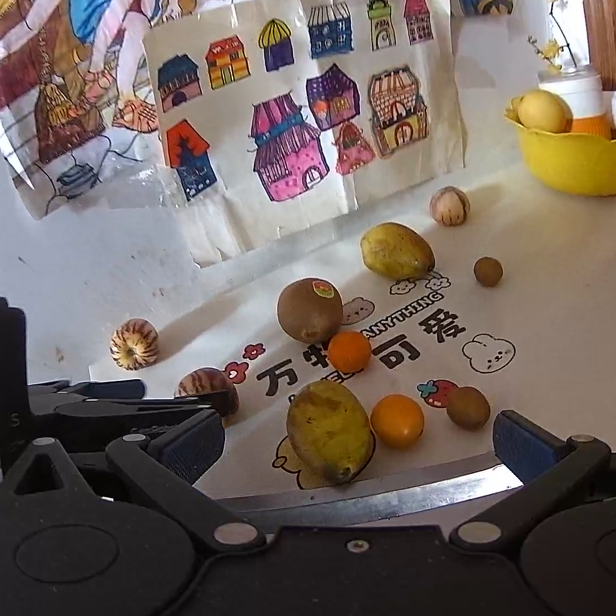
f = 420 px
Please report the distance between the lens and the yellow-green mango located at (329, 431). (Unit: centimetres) ~23.4 cm
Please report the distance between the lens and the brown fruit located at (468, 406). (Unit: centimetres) ~25.8 cm
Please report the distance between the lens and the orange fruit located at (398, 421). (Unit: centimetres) ~25.5 cm
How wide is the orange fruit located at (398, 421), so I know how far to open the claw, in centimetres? ~3.7 cm
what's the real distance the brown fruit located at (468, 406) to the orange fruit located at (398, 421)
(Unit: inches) ~1.8 in
